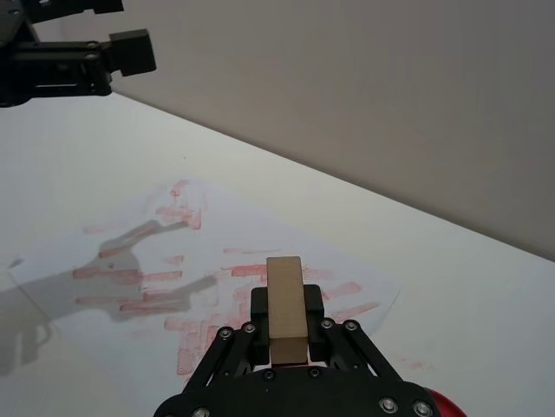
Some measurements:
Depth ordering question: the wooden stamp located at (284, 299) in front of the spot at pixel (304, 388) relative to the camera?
no
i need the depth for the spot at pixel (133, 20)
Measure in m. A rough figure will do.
roughly 0.53 m
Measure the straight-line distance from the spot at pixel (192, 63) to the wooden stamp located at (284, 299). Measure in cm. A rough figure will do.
roughly 45 cm
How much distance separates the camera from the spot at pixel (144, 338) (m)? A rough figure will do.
roughly 0.24 m
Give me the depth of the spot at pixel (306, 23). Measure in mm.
roughly 388 mm
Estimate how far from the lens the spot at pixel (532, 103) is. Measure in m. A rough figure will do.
roughly 0.31 m
